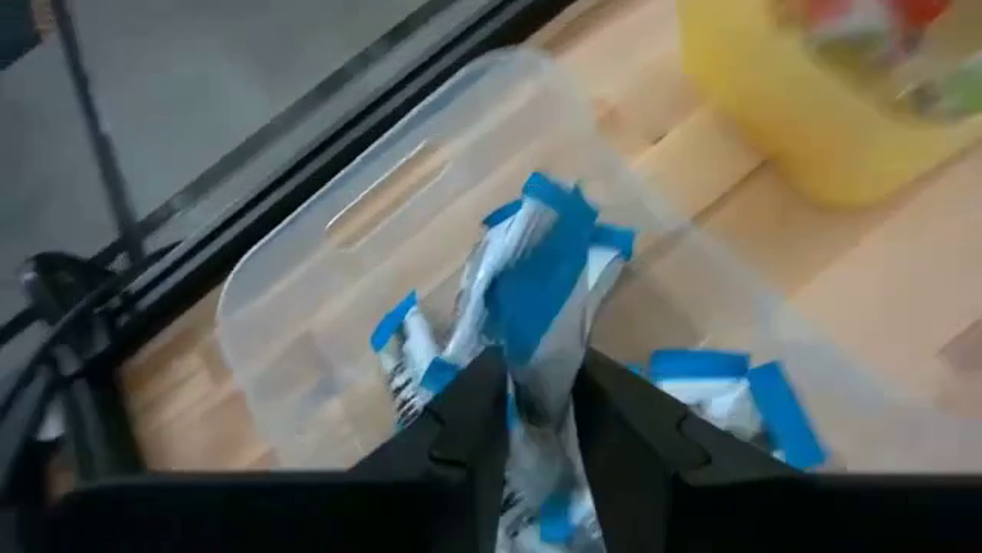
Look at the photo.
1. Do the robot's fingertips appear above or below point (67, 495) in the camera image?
above
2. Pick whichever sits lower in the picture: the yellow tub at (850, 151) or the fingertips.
the fingertips
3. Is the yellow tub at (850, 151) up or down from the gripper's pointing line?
up
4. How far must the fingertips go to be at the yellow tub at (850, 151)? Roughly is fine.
132 mm
